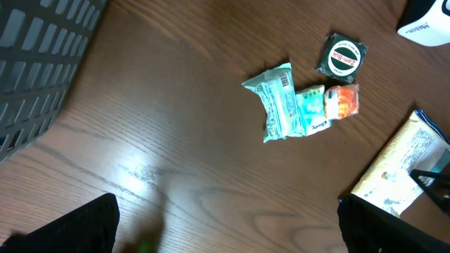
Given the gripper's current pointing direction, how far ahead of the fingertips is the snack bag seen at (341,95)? 27.2 cm
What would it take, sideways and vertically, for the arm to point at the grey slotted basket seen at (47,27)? 15.8 cm to the left, 6.4 cm up
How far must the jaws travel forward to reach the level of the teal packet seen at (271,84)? 26.7 cm
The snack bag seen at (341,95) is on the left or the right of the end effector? right
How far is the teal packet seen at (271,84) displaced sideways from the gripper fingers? 6.7 cm to the right
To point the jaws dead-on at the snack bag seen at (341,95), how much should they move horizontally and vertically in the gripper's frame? 18.0 cm to the right, 4.0 cm down
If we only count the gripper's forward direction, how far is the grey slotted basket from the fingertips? 14.7 cm
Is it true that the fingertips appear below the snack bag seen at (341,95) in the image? yes
